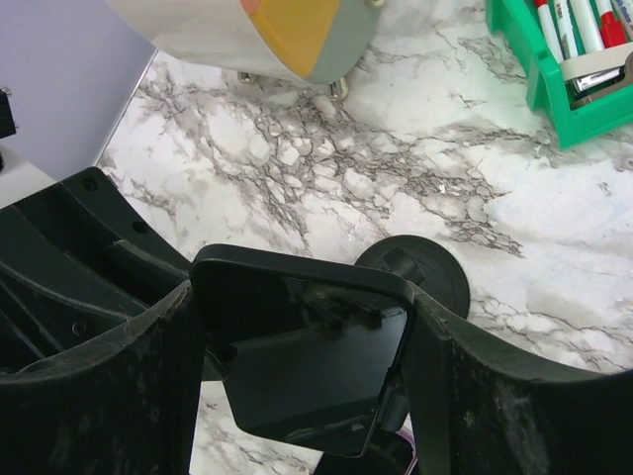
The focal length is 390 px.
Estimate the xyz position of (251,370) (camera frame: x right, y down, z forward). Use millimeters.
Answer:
(-26, 50, 149)

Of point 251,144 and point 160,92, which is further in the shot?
point 160,92

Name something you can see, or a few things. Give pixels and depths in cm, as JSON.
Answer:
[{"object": "marble desk", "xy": [555, 246], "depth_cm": 31.8}, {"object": "phone stand", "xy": [421, 272], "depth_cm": 34.2}]

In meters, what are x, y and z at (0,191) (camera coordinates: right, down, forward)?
(-0.145, -0.022, 0.174)

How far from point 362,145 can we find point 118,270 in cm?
28.5

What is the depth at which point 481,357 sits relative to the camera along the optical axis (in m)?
0.075

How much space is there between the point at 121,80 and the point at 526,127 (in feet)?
1.863

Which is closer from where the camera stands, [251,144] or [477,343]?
[477,343]

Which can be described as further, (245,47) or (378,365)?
(245,47)

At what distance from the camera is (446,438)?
93 millimetres

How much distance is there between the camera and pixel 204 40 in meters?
0.320

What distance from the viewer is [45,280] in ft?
0.511

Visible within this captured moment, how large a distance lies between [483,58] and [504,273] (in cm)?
20.5

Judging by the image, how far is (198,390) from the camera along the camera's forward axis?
0.127 m

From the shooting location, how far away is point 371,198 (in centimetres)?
38.9

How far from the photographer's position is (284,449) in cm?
38.2

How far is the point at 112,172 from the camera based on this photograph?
1.810 ft

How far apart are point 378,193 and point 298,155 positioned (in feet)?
0.343
